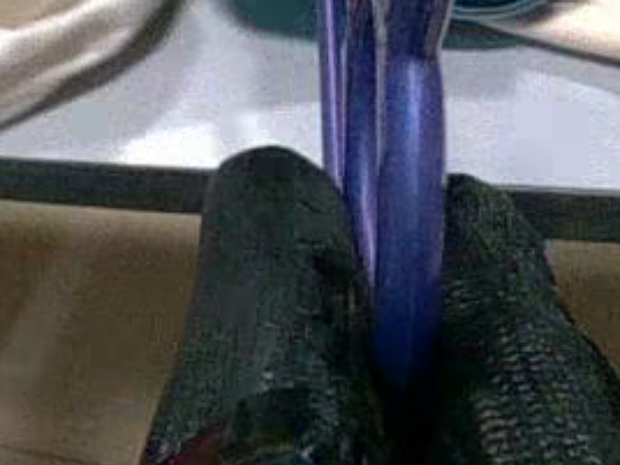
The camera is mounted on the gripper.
[request] Depth estimate for the spot at (454, 299), please. Tell me briefly.
[reply] 3 inches or so.
[request] Work out how far the spot at (540, 207) is from the camera's viewpoint. Answer in a sentence.
[reply] Its depth is about 8 inches.
[request] In the actual world, the spot at (540, 207) is how far from the spot at (454, 299)? Answer in a sentence.
[reply] I'd say 5 inches.
